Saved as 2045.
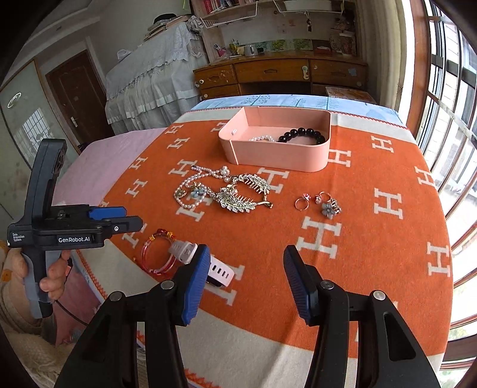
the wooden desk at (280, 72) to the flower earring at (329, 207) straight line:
117.7 cm
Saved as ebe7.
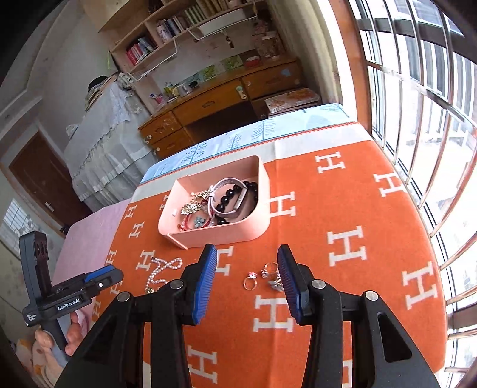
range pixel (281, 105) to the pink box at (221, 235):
74.7 cm
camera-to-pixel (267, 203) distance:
28.0 cm
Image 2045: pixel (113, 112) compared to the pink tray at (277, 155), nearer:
the pink tray at (277, 155)
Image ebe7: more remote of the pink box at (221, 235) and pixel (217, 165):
pixel (217, 165)
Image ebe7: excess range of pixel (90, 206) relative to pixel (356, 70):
142.5 cm
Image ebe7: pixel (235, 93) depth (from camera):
101.0 cm
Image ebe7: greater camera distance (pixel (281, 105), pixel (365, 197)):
pixel (281, 105)
